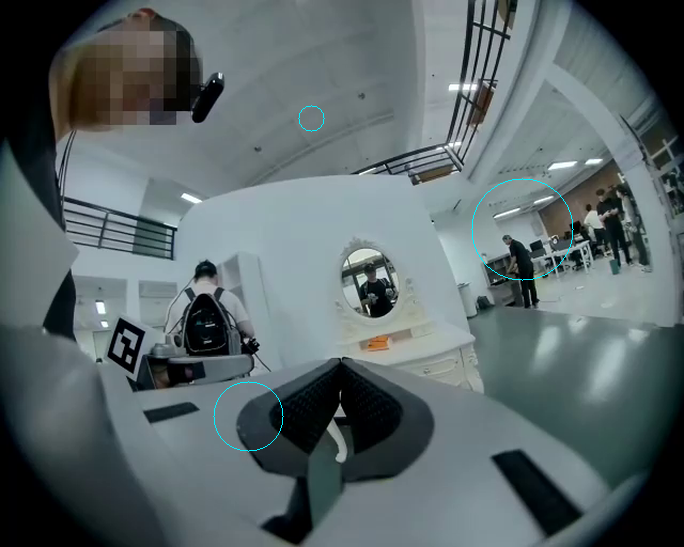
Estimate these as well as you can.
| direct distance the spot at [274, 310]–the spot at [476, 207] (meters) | 5.19 |
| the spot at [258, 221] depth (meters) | 1.68 |
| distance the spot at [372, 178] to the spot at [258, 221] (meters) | 1.31 |
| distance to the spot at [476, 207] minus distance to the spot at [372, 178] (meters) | 2.07 |
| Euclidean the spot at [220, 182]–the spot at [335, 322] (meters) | 5.65 |
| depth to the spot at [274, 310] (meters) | 1.50 |
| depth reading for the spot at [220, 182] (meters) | 3.91 |
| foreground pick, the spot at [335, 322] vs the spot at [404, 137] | spot at [335, 322] |
